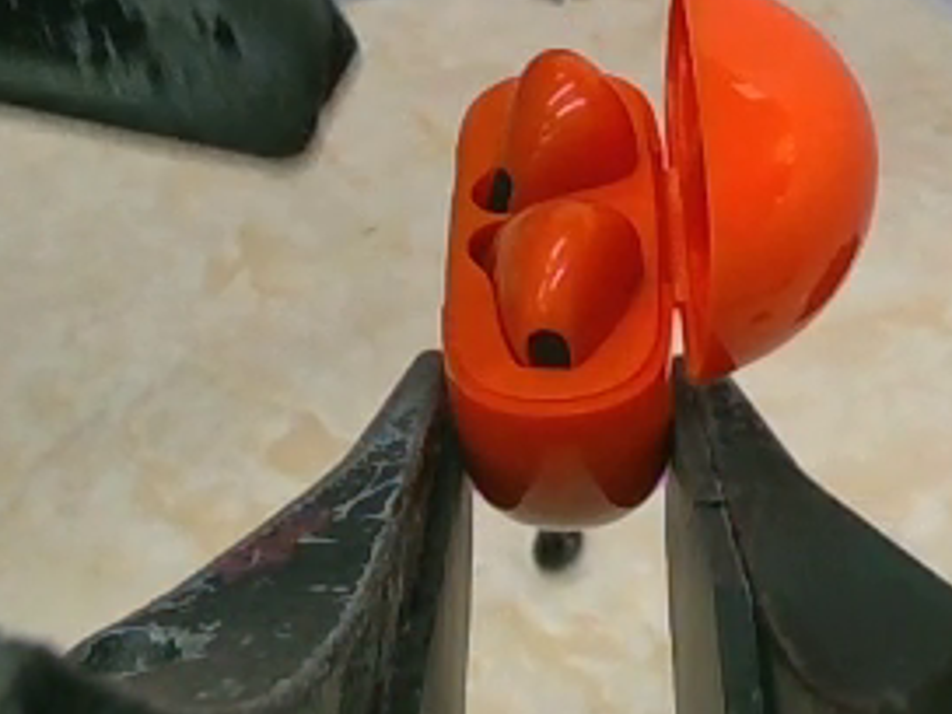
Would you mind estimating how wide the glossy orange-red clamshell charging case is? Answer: 4.6 cm
